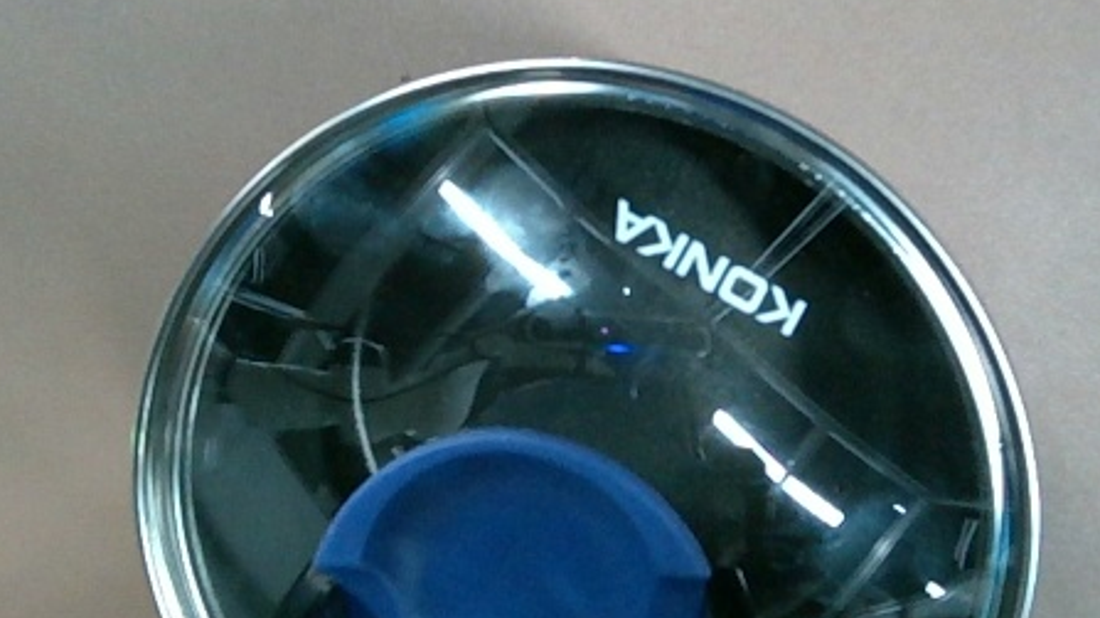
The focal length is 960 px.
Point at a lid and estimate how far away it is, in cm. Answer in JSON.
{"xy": [611, 257], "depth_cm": 18.7}
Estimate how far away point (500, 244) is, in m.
0.186
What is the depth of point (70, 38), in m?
0.268
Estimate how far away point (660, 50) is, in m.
0.247
